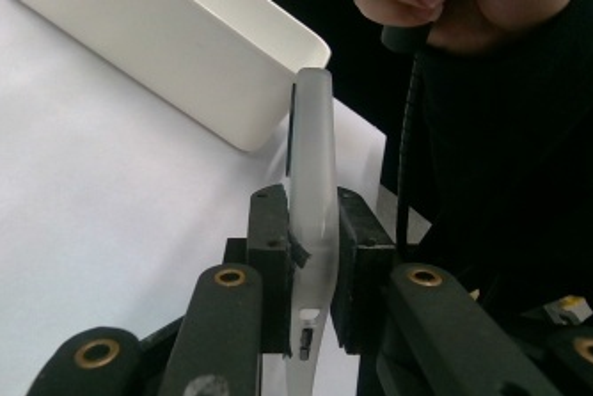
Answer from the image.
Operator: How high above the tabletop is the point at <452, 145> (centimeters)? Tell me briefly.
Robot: Measured up from the tabletop, the point at <452, 145> is at 12.1 centimetres.
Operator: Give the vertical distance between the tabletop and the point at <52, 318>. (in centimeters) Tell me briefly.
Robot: Measured up from the tabletop, the point at <52, 318> is at 0.0 centimetres.
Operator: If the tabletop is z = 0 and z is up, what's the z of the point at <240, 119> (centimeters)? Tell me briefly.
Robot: Relative to the tabletop, the height of the point at <240, 119> is 3.3 centimetres.
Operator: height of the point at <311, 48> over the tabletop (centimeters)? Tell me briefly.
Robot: Relative to the tabletop, the height of the point at <311, 48> is 8.4 centimetres.
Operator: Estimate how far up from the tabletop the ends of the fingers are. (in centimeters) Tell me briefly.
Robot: The fingertips are 14.3 centimetres off the tabletop.
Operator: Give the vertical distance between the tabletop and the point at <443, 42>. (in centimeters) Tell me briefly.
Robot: The point at <443, 42> is 17.1 centimetres above the tabletop.
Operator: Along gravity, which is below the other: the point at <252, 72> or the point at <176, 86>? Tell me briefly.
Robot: The one that's lower is the point at <176, 86>.
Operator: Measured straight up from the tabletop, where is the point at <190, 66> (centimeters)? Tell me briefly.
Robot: Measured up from the tabletop, the point at <190, 66> is at 4.8 centimetres.
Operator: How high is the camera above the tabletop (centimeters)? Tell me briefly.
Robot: The lens's height over the tabletop is 21.5 centimetres.
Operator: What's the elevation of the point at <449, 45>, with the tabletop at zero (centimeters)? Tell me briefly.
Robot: Measured up from the tabletop, the point at <449, 45> is at 17.2 centimetres.
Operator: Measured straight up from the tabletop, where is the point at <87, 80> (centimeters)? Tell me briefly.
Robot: Measured up from the tabletop, the point at <87, 80> is at 0.0 centimetres.
